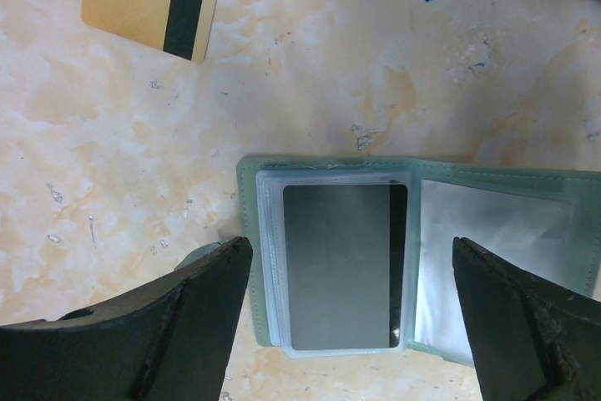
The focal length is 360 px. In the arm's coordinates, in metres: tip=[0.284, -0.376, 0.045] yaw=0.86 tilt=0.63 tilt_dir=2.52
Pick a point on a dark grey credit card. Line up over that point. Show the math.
Dark grey credit card: at (341, 267)
Going straight down, the gripper lands at: (353, 232)
Gap right in the image ~ -0.005 m
Gap up in the image ~ -0.019 m
Image right, in the arm's axes = (cos(yaw), sin(yaw)) = (cos(0.86), sin(0.86)) = (0.652, 0.758)
Image up, in the arm's axes = (-sin(yaw), cos(yaw)) = (-0.758, 0.652)
Move = gap right * image right + gap up * image up = -0.005 * (0.652, 0.758) + (-0.019) * (-0.758, 0.652) = (0.011, -0.016) m
Target = tip + move = (0.284, -0.376) + (0.011, -0.016) = (0.295, -0.392) m
Distance to move = sqrt(0.011**2 + (-0.016)**2) = 0.019 m
Lined up before the move (within 0.02 m)? 0.019 < 0.02, so yes
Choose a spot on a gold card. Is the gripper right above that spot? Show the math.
Gold card: at (149, 25)
Going straight down, the gripper lands at: (353, 232)
Gap right in the image ~ -0.087 m
Gap up in the image ~ 0.090 m
Image right, in the arm's axes = (cos(yaw), sin(yaw)) = (cos(0.86), sin(0.86)) = (0.652, 0.758)
Image up, in the arm's axes = (-sin(yaw), cos(yaw)) = (-0.758, 0.652)
Move = gap right * image right + gap up * image up = -0.087 * (0.652, 0.758) + 0.090 * (-0.758, 0.652) = (-0.125, -0.007) m
Target = tip + move = (0.284, -0.376) + (-0.125, -0.007) = (0.159, -0.383) m
Distance to move = sqrt((-0.125)**2 + (-0.007)**2) = 0.125 m
Lined up (within 0.02 m)? 0.125 >= 0.02, so no
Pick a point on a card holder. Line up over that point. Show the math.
Card holder: at (500, 221)
Going straight down, the gripper lands at: (353, 232)
Gap right in the image ~ 0.067 m
Gap up in the image ~ 0.006 m
Image right, in the arm's axes = (cos(yaw), sin(yaw)) = (cos(0.86), sin(0.86)) = (0.652, 0.758)
Image up, in the arm's axes = (-sin(yaw), cos(yaw)) = (-0.758, 0.652)
Move = gap right * image right + gap up * image up = 0.067 * (0.652, 0.758) + 0.006 * (-0.758, 0.652) = (0.039, 0.055) m
Target = tip + move = (0.284, -0.376) + (0.039, 0.055) = (0.323, -0.321) m
Distance to move = sqrt(0.039**2 + 0.055**2) = 0.067 m
Lined up before the move (within 0.02 m)? 0.067 >= 0.02, so no
